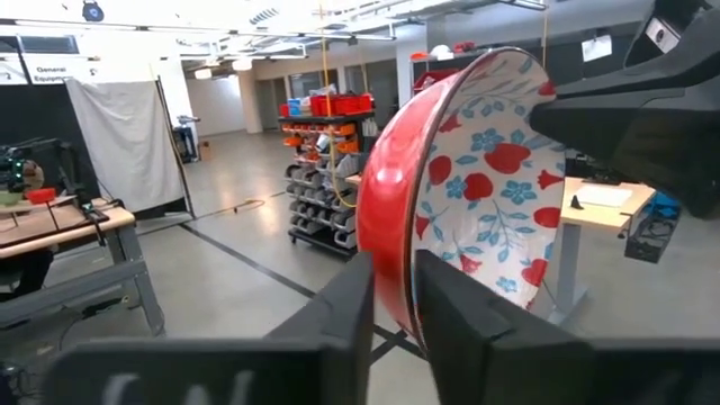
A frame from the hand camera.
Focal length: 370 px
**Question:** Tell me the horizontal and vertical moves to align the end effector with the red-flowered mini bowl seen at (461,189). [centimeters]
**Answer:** right by 3.7 centimeters, up by 0.3 centimeters

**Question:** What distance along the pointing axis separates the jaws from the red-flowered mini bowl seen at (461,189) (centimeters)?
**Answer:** 7.2 centimeters

